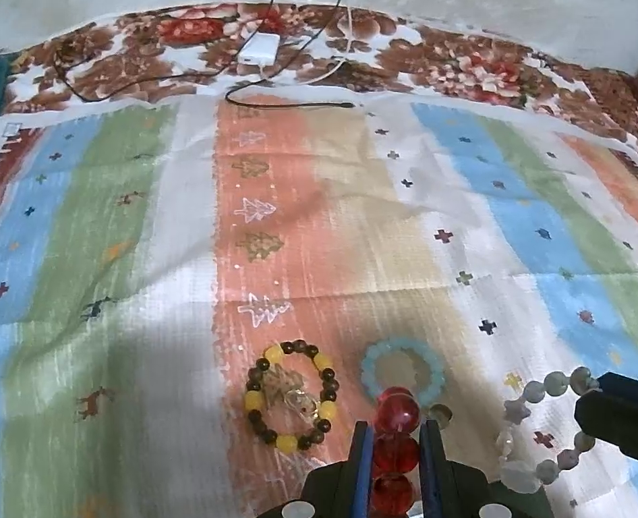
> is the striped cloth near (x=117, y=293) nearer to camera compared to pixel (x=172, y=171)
Yes
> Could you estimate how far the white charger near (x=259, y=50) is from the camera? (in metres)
0.736 metres
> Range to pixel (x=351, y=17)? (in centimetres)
81.5 centimetres
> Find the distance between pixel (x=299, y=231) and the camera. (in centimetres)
40.2 centimetres
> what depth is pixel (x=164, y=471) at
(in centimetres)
23.2 centimetres
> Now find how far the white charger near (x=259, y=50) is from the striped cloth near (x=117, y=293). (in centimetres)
59.6 centimetres
